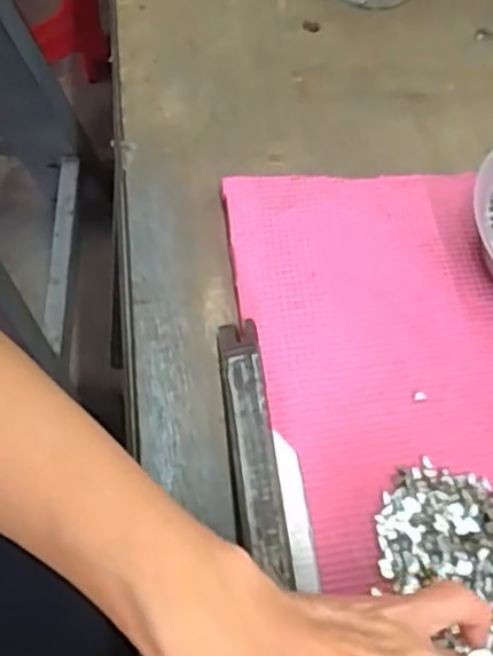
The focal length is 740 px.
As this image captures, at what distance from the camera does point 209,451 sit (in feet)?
1.277

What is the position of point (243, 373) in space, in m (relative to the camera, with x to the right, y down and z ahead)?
(-0.002, 0.022, 0.391)

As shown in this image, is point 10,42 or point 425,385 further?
point 10,42

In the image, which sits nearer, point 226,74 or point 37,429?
point 37,429

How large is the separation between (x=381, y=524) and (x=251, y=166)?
0.697ft

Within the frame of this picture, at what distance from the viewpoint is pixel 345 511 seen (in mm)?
381

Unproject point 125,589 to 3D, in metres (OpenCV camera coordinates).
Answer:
(-0.046, 0.094, 0.289)

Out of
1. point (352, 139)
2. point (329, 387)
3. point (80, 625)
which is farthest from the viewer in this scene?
point (80, 625)

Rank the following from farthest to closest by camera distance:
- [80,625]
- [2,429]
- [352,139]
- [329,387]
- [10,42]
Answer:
[10,42]
[80,625]
[352,139]
[329,387]
[2,429]

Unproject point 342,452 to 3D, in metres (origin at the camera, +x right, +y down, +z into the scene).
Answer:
(0.046, 0.059, 0.390)

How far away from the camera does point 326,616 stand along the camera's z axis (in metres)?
0.310

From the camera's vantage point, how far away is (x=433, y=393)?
0.409 meters

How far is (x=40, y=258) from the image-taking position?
1.115 metres

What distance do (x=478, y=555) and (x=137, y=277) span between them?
0.214m

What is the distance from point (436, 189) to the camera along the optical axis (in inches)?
18.13

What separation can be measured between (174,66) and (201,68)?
0.058 feet

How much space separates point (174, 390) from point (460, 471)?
14.6 cm

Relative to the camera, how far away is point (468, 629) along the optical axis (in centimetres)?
34.0

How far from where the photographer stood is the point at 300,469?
38.4 cm

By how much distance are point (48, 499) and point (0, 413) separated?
4.0 cm

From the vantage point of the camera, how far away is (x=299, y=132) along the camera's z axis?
0.467 meters

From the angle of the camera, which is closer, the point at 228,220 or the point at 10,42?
the point at 228,220

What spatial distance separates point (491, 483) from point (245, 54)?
0.976ft
